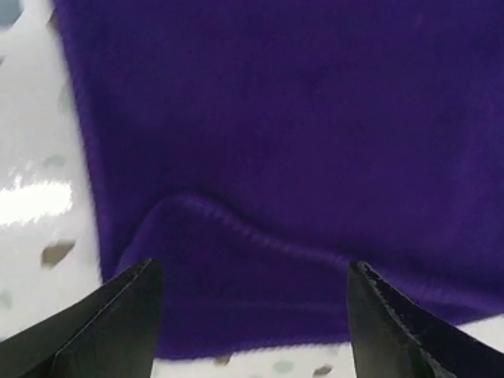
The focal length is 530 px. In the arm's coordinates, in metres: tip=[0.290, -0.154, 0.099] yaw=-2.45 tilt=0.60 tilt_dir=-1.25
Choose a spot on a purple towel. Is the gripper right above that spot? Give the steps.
Purple towel: pixel (388, 61)
Where the gripper would land: (210, 185)
Offset right in the picture ≈ 0.080 m
Offset up in the picture ≈ 0.052 m
Picture right, in the arm's axes = (cos(yaw), sin(yaw)) = (cos(-2.45), sin(-2.45)) = (-0.770, -0.638)
Picture up, in the arm's axes = (-sin(yaw), cos(yaw)) = (0.638, -0.770)
Move = offset right × picture right + offset up × picture up = 0.080 × (-0.770, -0.638) + 0.052 × (0.638, -0.770) = (-0.028, -0.091) m
Goal = tip + move = (0.290, -0.154) + (-0.028, -0.091) = (0.262, -0.245) m
Distance to move = √((-0.028)² + (-0.091)²) = 0.095 m
Lined up (within 0.02 m)? 0.095 ≥ 0.02, so no
